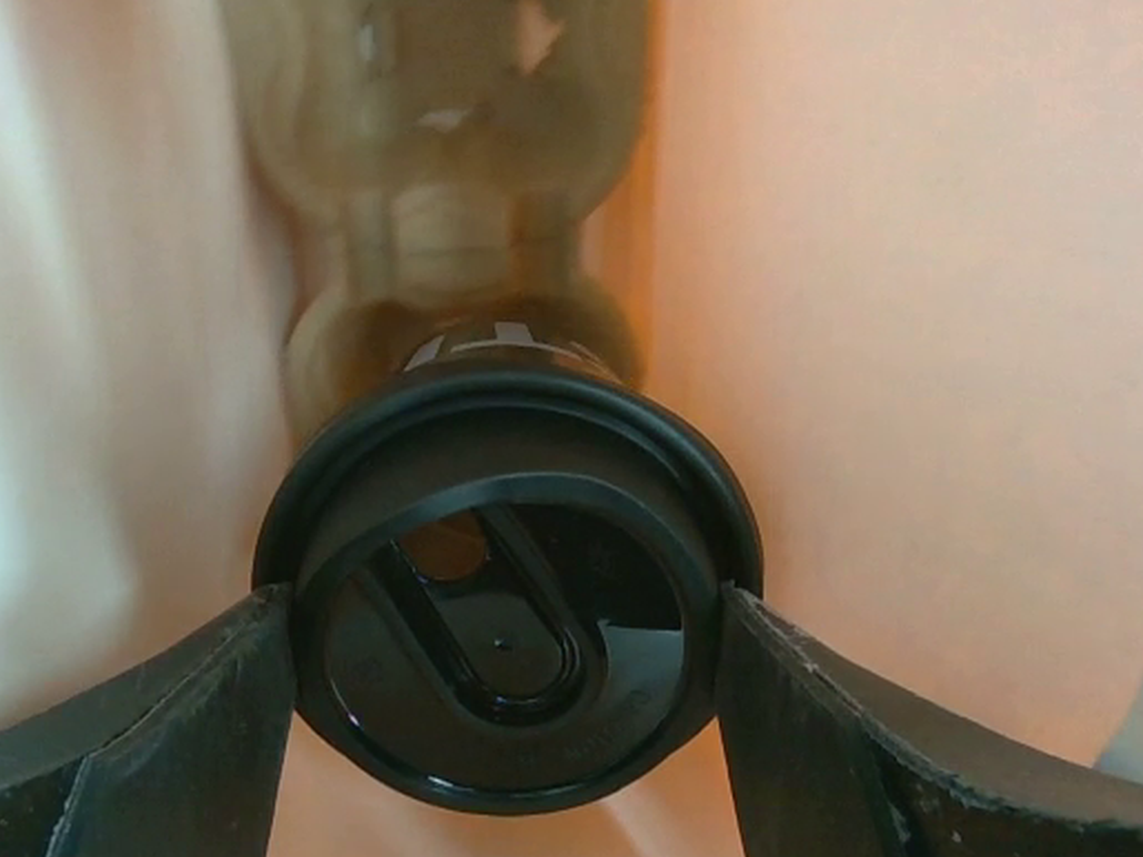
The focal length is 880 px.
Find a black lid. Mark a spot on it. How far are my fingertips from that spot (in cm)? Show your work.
Where the fingertips would meet: pixel (497, 569), depth ~ 14.9 cm
Black lid: pixel (504, 540), depth ~ 13.3 cm
Forward = object depth - fingertip depth = 13.3 - 14.9 = -1.6 cm
Right of the fingertips ~ 0.1 cm
Down from the fingertips ~ -0.6 cm
Distance = sqrt(forward**2 + right**2 + down**2) = sqrt((-1.6)**2 + 0.1**2 + (-0.6)**2) = 1.7 cm
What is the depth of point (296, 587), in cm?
12.4
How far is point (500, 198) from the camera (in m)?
0.179
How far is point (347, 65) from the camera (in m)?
0.164
